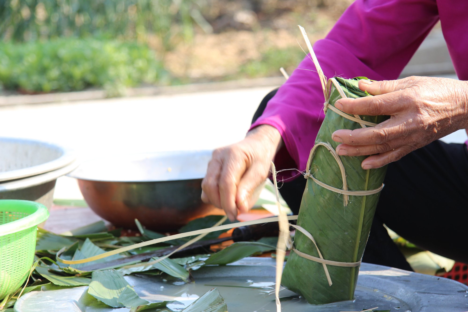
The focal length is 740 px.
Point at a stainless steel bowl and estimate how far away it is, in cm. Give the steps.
Pixel: (147, 188)
Edges: (79, 187), (221, 211)
Span in pixels = √((221 - 79)² + (211 - 187)²) = 144 px
True span ≈ 22.8 cm
Distance from the camera = focal length · true span / span in pixels = 740 · 22.8 / 144 = 117.2 cm
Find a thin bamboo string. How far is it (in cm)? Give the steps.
Pixel: (170, 238)
Edges: (60, 260), (296, 215)
Span in pixels = √((296 - 60)² + (260 - 215)²) = 240 px
True span ≈ 28.2 cm
Distance from the camera = focal length · true span / span in pixels = 740 · 28.2 / 240 = 87.0 cm
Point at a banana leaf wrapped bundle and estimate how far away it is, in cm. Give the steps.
Pixel: (334, 209)
Edges: (321, 302), (351, 79)
Span in pixels = √((351 - 321)² + (302 - 79)²) = 225 px
True span ≈ 25.5 cm
Distance from the camera = focal length · true span / span in pixels = 740 · 25.5 / 225 = 83.9 cm
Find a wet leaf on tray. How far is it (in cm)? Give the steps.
Pixel: (238, 252)
Edges: (204, 261), (275, 246)
Span in pixels = √((275 - 204)² + (261 - 246)²) = 73 px
True span ≈ 9.7 cm
Distance from the camera = focal length · true span / span in pixels = 740 · 9.7 / 73 = 98.3 cm
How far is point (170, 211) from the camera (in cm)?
117.0
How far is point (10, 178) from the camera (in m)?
0.99
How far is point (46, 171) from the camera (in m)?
1.04
